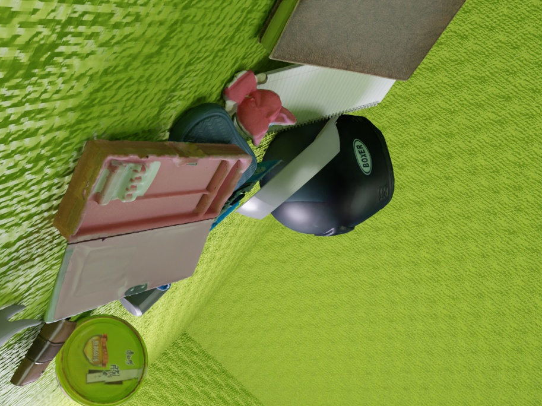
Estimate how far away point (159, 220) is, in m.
0.531
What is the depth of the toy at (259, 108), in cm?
64.8
